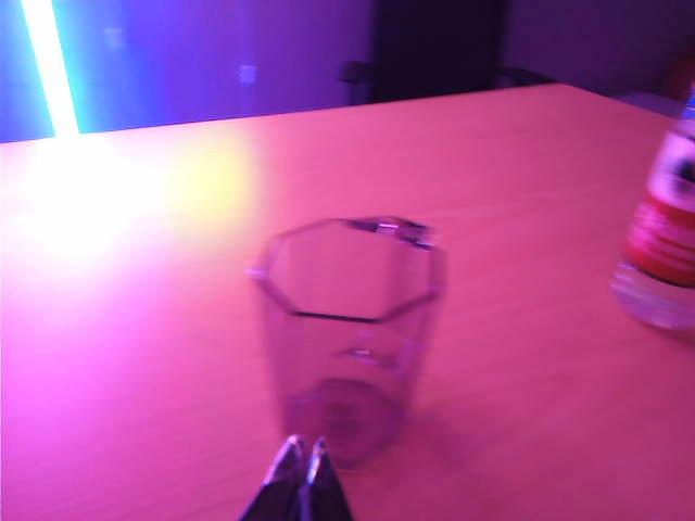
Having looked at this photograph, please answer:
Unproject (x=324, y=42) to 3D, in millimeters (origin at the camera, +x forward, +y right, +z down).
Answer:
(1808, -119, -801)

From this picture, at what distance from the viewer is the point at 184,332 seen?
0.33 metres

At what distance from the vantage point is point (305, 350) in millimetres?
195

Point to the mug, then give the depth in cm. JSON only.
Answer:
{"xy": [348, 338], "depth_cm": 18.8}

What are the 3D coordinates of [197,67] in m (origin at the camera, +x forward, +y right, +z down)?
(1.687, -0.543, -0.661)

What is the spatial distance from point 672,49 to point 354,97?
66.02 inches

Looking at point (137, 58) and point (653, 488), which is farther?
point (137, 58)

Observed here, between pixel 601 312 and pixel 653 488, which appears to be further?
pixel 601 312

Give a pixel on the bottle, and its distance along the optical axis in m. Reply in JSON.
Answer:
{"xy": [662, 240], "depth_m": 0.318}

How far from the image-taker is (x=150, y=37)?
1.59m

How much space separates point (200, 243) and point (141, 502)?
0.757 feet

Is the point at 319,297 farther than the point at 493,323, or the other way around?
the point at 493,323

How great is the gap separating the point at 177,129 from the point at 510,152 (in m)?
0.43

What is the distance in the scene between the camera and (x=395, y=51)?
1688 mm

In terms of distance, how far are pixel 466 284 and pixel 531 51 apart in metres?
1.93

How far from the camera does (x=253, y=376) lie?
0.963ft

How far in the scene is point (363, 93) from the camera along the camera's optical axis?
1.82 meters

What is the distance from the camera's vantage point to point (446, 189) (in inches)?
20.70

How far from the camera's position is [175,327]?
328mm
